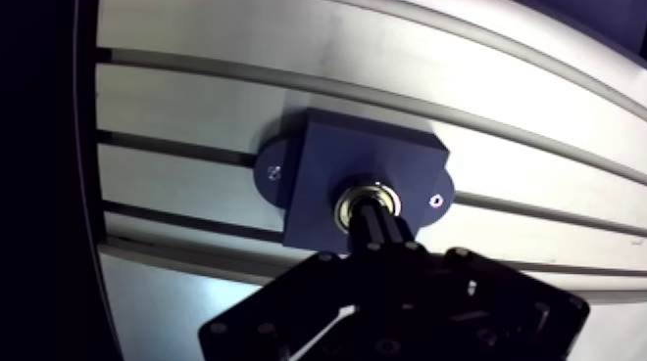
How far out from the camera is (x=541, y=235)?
25.2 cm

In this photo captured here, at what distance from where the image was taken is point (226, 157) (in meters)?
0.213

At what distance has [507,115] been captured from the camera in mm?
204

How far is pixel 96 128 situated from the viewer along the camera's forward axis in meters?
0.195

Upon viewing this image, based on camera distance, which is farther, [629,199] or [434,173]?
[629,199]

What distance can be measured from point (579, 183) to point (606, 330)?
23.7cm

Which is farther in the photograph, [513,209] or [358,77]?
[513,209]

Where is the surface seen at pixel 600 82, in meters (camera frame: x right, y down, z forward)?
(0.188, -0.067, 0.198)

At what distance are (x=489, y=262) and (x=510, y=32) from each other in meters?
0.133

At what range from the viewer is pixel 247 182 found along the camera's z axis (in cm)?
21.7

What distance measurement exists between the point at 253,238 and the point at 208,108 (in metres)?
0.089

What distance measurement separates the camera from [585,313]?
9.4cm

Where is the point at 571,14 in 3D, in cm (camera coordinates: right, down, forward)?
(14.6, -9.7, 17.0)

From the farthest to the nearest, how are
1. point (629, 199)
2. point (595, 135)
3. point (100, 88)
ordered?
point (629, 199)
point (595, 135)
point (100, 88)

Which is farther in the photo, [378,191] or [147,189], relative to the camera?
[147,189]

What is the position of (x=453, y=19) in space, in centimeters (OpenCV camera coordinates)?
(7.1, -8.8, 18.2)

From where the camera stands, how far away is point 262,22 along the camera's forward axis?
17.4cm

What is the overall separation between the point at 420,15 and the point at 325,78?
6.2cm

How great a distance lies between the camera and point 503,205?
24.2 cm

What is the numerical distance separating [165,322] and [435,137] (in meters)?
0.232

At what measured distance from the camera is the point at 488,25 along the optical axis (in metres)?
0.179

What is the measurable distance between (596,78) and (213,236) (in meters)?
0.275

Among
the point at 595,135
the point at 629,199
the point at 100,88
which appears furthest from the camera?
the point at 629,199
